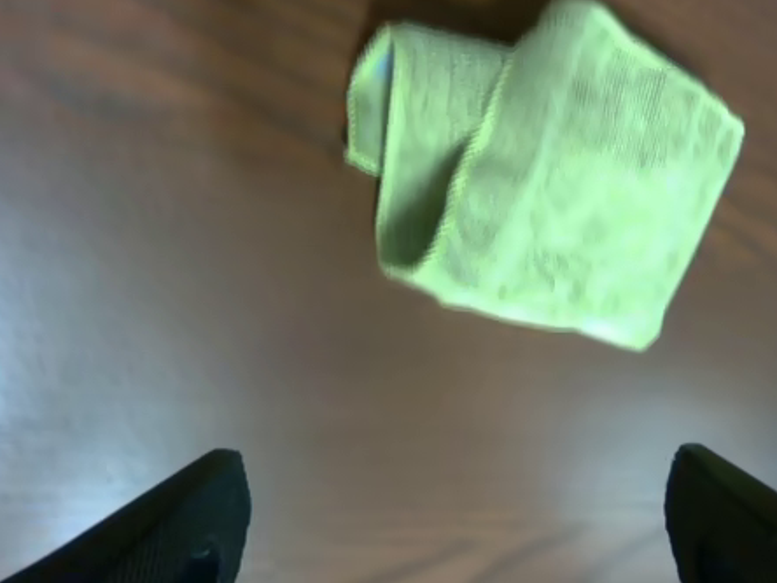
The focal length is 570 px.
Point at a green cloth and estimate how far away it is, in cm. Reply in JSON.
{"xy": [550, 146], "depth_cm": 20.3}
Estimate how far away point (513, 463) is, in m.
0.31
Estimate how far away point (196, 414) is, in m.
0.22
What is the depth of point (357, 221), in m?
0.23
